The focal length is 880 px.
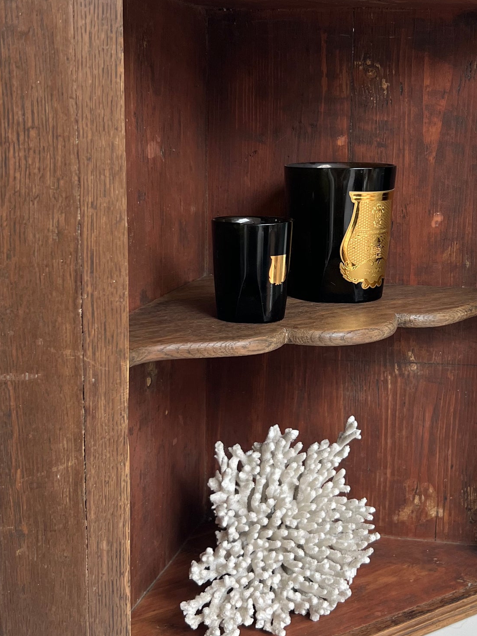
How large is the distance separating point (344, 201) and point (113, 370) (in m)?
0.30

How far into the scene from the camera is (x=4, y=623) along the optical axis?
25.7 inches

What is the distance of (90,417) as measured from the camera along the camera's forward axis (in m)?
0.62

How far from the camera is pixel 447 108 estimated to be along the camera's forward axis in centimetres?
91

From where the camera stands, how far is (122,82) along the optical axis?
58 cm

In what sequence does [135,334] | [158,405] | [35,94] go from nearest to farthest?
[35,94]
[135,334]
[158,405]

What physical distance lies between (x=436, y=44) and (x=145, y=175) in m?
0.34

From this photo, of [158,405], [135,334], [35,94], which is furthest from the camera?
[158,405]

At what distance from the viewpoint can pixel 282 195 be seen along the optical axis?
948 millimetres

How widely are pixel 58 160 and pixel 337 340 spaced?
0.28 metres

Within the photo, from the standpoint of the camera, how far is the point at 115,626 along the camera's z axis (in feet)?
2.17

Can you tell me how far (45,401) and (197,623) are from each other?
0.98 ft

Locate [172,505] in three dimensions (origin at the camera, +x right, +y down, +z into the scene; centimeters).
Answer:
(-7, 20, 95)

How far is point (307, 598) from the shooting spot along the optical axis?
831 millimetres

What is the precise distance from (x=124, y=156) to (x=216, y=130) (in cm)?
37

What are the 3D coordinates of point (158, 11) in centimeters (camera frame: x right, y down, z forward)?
(-7, -28, 80)

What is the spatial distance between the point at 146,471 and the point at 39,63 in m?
0.43

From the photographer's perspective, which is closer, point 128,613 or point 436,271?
point 128,613

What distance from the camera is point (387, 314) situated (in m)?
0.80

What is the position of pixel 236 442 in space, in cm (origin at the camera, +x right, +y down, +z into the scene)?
(0, 14, 102)

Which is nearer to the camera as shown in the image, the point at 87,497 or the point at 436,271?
the point at 87,497

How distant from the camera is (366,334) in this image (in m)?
0.74

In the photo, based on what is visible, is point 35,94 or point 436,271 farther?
point 436,271
